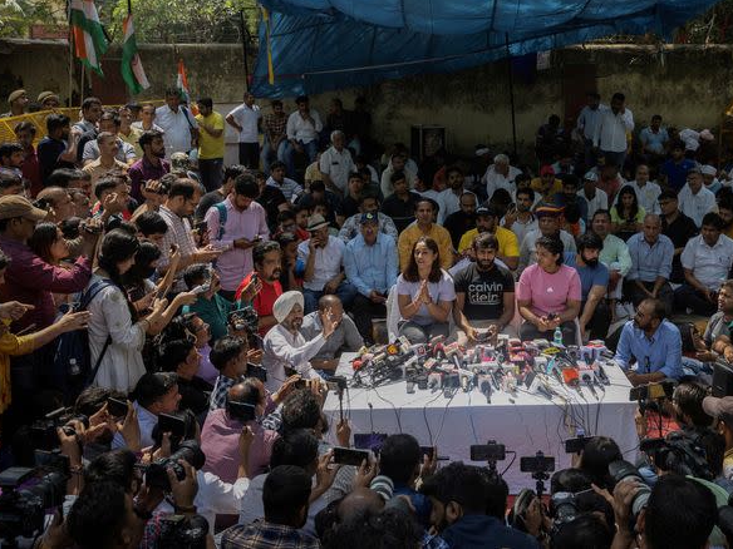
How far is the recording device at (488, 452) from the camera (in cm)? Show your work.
Endpoints: (469, 452), (506, 452)
Real span ≈ 17.8 cm
Apparent span = 506 − 469 = 37 px
Focal length ≈ 890 px
Depth = focal length × real span ÷ apparent span = 890 × 17.8 ÷ 37 = 428.2 cm
